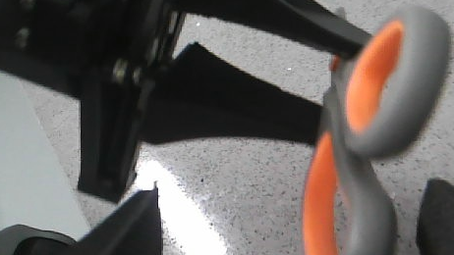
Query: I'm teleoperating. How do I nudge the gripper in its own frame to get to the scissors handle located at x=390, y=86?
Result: 0.9 inches right, then 1.3 inches up, then 0.3 inches forward
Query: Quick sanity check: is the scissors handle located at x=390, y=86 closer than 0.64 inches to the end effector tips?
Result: no
